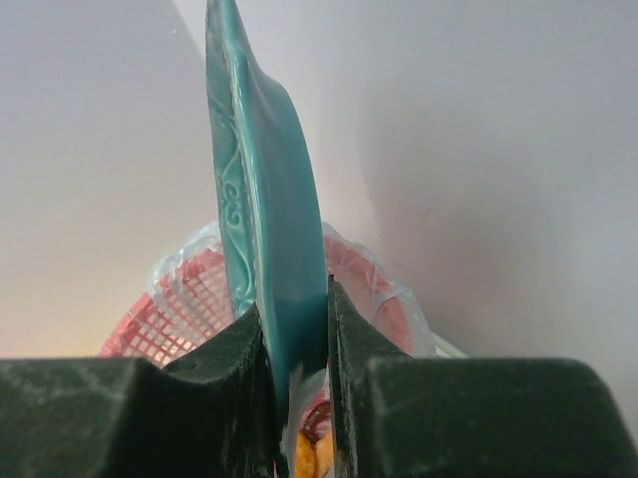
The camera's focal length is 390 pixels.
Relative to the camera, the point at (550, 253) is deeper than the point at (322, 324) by 123 mm.
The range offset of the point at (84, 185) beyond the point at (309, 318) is 330 mm.
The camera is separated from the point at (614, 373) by 278 mm.
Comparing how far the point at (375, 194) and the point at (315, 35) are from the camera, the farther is the point at (375, 194).
